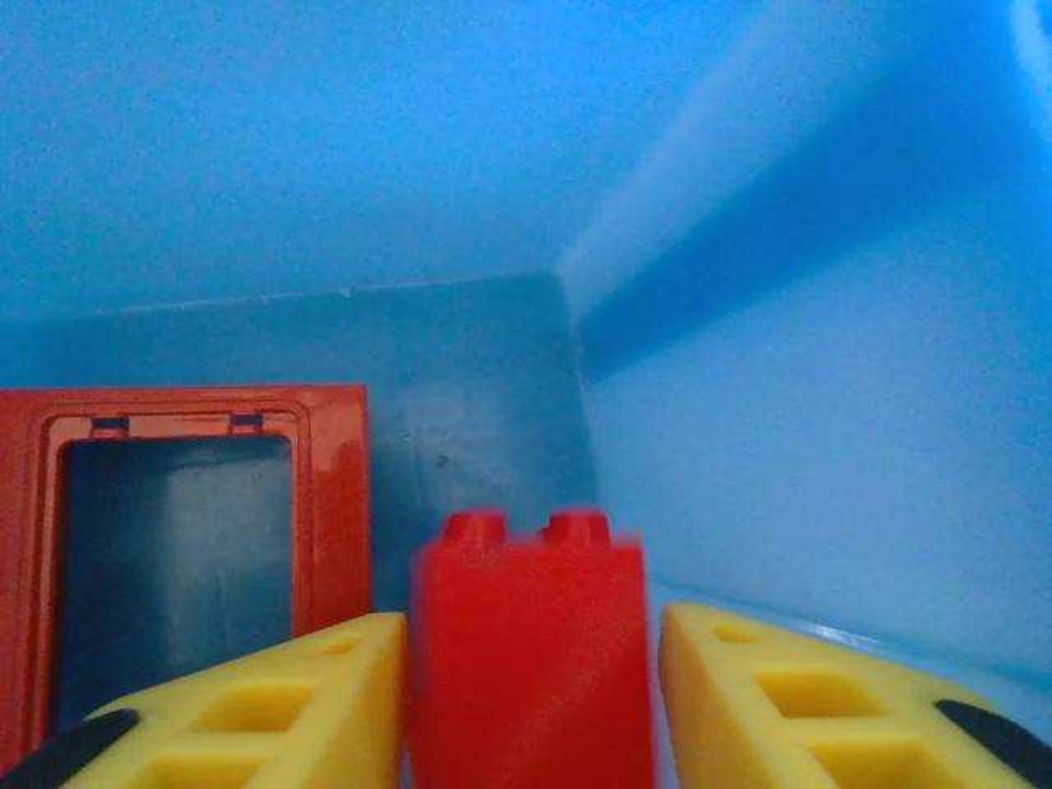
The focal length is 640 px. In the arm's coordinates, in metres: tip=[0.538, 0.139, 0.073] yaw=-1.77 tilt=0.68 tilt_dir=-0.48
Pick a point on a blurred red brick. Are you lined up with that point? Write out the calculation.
Blurred red brick: at (526, 659)
Spot straight below the gripper: (535, 638)
Offset right in the image ~ -0.004 m
Offset up in the image ~ -0.001 m
Image right, in the arm's axes = (cos(yaw), sin(yaw)) = (cos(-1.77), sin(-1.77)) = (-0.198, -0.980)
Image up, in the arm's axes = (-sin(yaw), cos(yaw)) = (0.980, -0.198)
Move = offset right * image right + offset up * image up = -0.004 * (-0.198, -0.980) + (-0.001) * (0.980, -0.198) = (0.000, 0.004) m
Goal = tip + move = (0.538, 0.139) + (0.000, 0.004) = (0.538, 0.143) m
Length of the move = sqrt(0.000**2 + 0.004**2) = 0.004 m
Lined up (within 0.02 m)? 0.004 < 0.02, so yes
